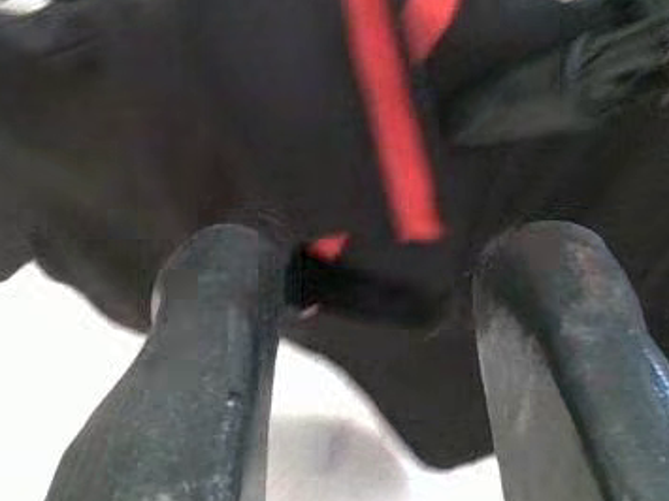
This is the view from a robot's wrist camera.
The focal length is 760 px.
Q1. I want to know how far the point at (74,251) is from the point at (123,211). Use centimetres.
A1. It comes to 5.6 cm.

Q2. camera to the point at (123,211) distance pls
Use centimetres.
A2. It's roughly 30.7 cm from the lens.

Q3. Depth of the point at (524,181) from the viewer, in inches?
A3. 10.4 in or so.

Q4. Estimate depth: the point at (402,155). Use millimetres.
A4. About 254 mm.

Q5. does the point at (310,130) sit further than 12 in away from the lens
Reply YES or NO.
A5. NO

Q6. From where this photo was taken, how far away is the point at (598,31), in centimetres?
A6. It's roughly 22.8 cm from the lens.

